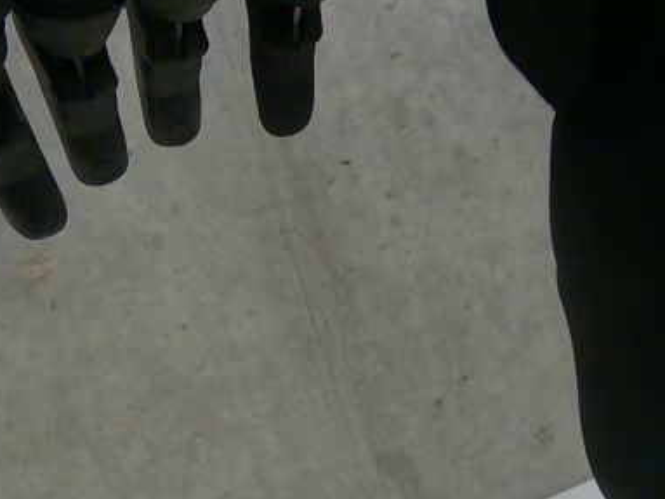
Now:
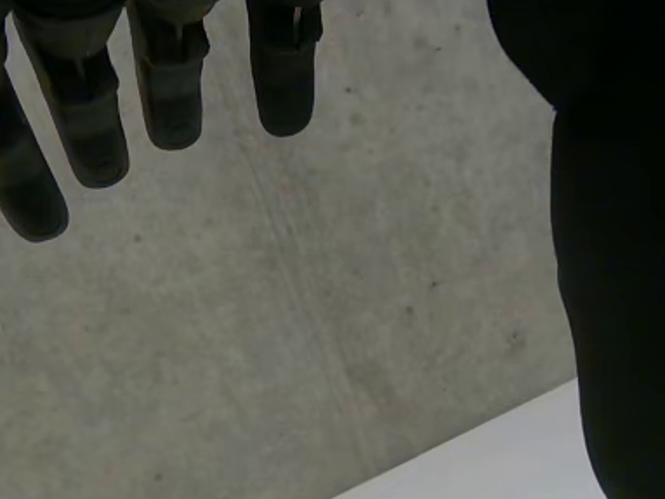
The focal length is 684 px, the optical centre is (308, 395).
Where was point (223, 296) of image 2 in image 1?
[260, 382]
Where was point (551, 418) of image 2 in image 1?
out of view
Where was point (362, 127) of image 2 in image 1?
[400, 229]
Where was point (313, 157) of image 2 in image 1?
[353, 255]
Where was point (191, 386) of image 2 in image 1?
[225, 467]
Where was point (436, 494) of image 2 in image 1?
out of view
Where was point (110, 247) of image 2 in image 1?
[157, 333]
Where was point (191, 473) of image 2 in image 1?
out of view
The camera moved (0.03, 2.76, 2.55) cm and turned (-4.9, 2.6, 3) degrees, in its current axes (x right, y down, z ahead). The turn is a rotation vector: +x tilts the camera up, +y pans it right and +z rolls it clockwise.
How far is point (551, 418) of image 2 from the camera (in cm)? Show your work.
In image 1: out of view, so can't triangulate
Depth by eye ≈ 71.2 cm
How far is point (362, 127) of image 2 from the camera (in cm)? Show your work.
In image 1: (400, 229)
Lens distortion: small
With the camera's turn undone = (400, 229) rotated by (4.9, -2.6, -3) degrees = (360, 163)
Disparity in y = 163 - 127 = 36 px
Pixels from centre = 163 - 395 = -232 px
Depth = (focal length × move down - pixels from centre × move ahead) / disparity = (684 × 2.76 - (-232) × 2.55) / 36 = (1887.84 - (-591.6)) / 36 = 2479.44 / 36 = 68.9 cm
